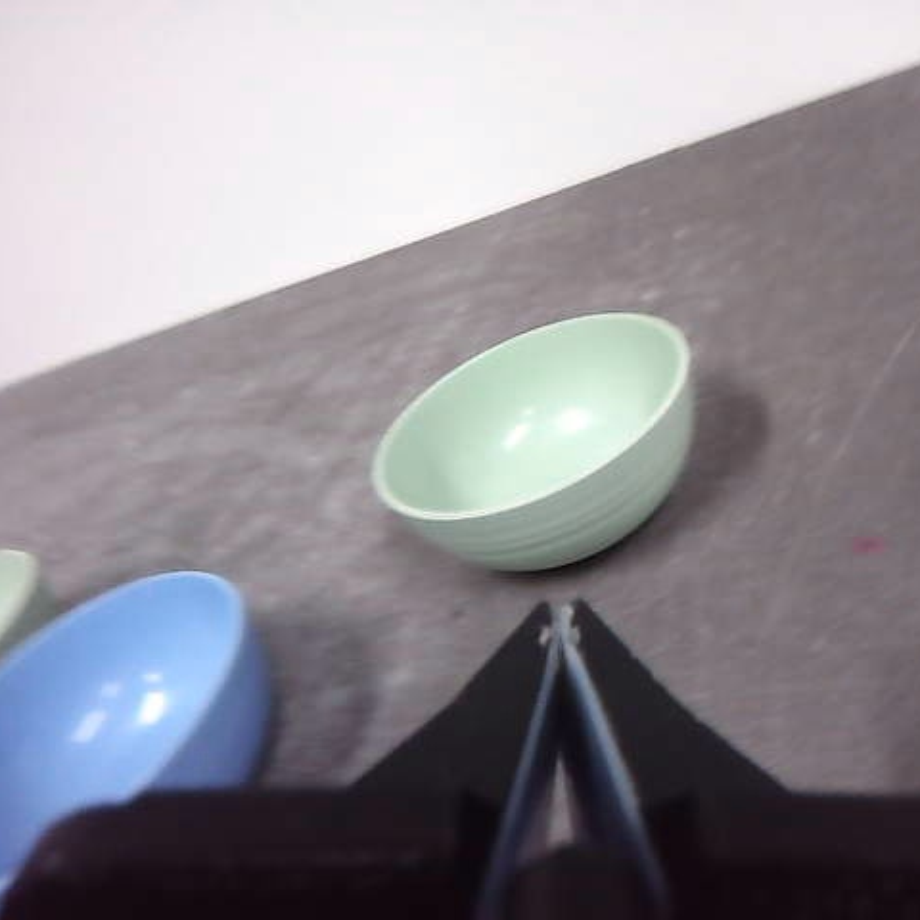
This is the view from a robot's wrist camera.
How far off is the blue bowl at (92, 719) from the hand's fingertips?
(a) 102.0 centimetres (b) 30.9 centimetres (c) 56.1 centimetres (d) 185.3 centimetres
Answer: b
